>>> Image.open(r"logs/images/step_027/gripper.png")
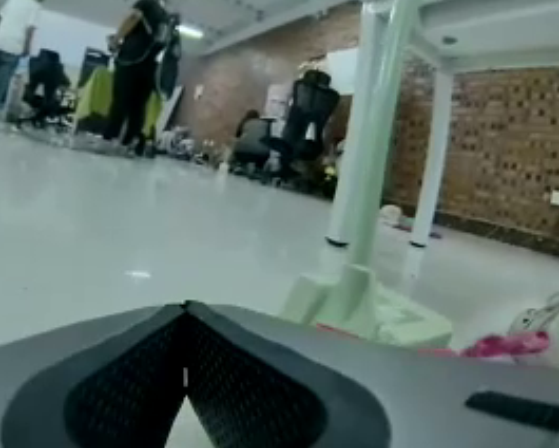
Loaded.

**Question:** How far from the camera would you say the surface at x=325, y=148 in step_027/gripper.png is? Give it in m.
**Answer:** It's about 3.17 meters away.

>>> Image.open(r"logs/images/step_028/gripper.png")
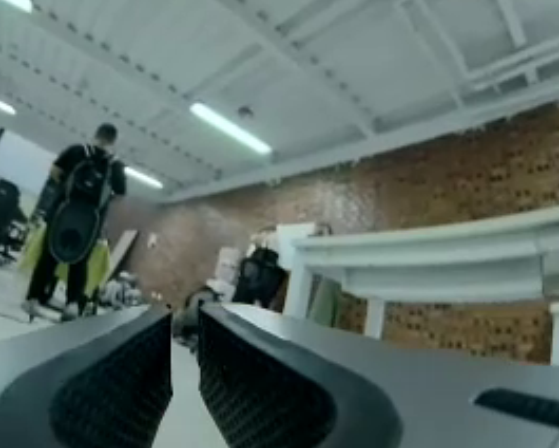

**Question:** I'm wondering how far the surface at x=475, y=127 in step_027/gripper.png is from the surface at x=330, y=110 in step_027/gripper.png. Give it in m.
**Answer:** Around 1.28 meters, point to point.

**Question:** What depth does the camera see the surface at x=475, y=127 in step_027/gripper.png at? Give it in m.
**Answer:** Somewhere near 2.64 meters.

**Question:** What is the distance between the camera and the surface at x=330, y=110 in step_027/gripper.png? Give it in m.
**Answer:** It's about 2.93 meters away.

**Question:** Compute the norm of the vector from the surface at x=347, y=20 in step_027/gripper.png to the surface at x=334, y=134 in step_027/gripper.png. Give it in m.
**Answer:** About 1.63 meters apart.

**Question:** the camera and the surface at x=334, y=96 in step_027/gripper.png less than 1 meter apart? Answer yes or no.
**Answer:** no

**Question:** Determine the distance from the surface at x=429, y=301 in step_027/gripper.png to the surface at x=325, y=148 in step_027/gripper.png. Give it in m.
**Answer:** Somewhere around 2.69 meters.

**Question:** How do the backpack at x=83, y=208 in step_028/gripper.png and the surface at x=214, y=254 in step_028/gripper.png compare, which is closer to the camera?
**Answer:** The backpack at x=83, y=208 in step_028/gripper.png is nearer.

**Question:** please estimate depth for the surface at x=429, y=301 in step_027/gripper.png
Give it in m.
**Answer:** Maybe 0.64 meters.

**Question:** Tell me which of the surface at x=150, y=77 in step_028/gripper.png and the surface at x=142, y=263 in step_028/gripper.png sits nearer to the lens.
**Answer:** That would be the surface at x=150, y=77 in step_028/gripper.png.

